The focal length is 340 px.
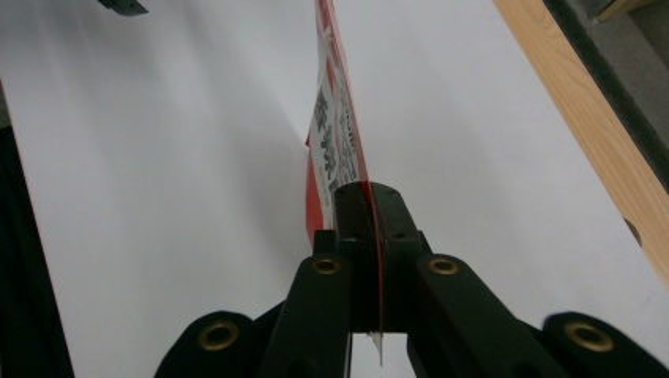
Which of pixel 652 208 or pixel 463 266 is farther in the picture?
pixel 652 208

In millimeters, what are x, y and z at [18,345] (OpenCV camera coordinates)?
(-272, 136, 294)

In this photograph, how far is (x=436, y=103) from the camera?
0.350m

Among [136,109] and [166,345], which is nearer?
[166,345]

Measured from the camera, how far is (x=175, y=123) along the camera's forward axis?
0.312 meters

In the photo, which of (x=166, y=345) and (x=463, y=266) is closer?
(x=463, y=266)

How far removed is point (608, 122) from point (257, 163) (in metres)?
0.398

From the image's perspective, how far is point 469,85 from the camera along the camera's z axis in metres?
0.360

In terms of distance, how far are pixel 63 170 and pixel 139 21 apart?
0.161 m

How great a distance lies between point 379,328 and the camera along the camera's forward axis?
82 millimetres

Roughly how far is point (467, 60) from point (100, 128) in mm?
368

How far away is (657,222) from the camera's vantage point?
367 mm

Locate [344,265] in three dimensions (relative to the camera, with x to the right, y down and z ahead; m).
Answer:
(0.002, 0.016, 0.072)

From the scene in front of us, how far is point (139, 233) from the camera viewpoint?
283mm

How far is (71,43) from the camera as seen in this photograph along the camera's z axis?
32.0cm

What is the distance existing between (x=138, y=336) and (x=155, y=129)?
0.174 m

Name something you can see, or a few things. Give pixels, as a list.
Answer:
- thin packet (336,133)

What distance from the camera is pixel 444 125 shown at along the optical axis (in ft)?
1.129
